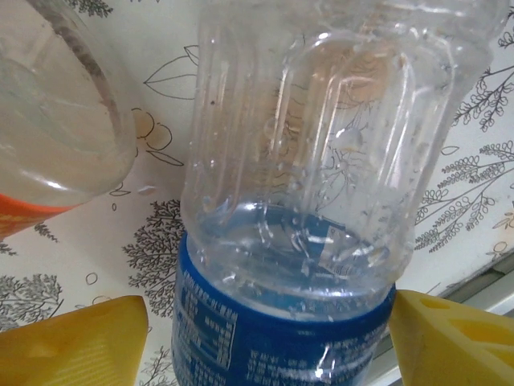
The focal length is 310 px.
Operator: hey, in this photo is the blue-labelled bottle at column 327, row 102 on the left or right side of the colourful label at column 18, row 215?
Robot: right
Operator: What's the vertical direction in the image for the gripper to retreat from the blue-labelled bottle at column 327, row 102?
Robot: down
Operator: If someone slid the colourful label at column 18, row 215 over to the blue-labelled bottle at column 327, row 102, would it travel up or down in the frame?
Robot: up
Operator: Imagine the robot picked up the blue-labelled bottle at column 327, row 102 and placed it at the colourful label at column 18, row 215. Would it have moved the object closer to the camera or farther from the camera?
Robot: closer
